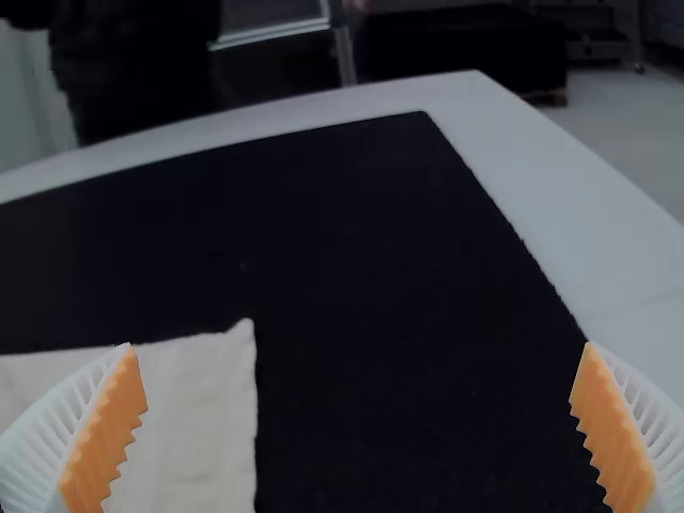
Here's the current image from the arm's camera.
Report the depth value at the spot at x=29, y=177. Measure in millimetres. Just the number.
966
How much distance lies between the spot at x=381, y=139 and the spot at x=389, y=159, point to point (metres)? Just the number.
0.077
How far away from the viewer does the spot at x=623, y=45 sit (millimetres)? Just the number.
3607
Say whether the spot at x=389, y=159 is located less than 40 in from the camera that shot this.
Yes
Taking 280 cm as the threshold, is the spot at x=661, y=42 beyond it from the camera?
Yes
